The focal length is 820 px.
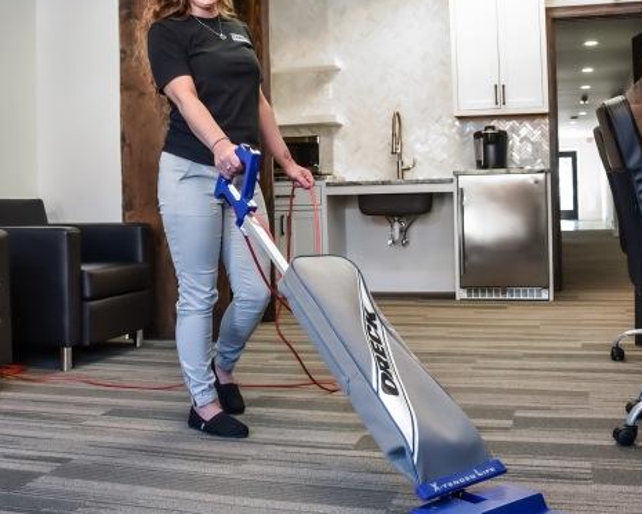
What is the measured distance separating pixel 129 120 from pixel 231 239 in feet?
6.83

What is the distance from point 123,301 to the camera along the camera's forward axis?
3.67 meters

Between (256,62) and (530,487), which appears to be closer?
(530,487)

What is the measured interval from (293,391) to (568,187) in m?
26.0

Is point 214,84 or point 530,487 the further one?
point 214,84

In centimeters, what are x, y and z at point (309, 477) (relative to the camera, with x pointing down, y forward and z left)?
(51, 192, 3)

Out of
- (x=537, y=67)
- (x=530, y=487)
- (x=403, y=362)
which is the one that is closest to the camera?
(x=403, y=362)

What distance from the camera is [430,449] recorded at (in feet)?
4.48

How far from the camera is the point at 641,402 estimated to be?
2169mm

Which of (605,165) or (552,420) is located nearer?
(552,420)

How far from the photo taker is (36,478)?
1956mm

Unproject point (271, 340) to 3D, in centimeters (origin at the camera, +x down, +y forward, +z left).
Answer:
(41, 405, 24)

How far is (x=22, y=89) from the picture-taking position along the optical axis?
4370 mm

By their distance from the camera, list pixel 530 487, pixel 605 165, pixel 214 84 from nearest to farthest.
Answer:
pixel 530 487 → pixel 214 84 → pixel 605 165

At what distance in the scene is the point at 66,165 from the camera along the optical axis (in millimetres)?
4433

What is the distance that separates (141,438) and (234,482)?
493mm

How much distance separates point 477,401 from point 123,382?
132 centimetres

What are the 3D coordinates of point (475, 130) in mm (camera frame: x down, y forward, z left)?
(-923, 5948, -1130)

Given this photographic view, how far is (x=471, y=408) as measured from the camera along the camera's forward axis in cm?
256

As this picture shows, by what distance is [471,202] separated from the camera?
5412mm

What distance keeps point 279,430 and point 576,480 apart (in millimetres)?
837

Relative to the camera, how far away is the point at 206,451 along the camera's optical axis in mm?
2154

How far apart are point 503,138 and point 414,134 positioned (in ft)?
2.40
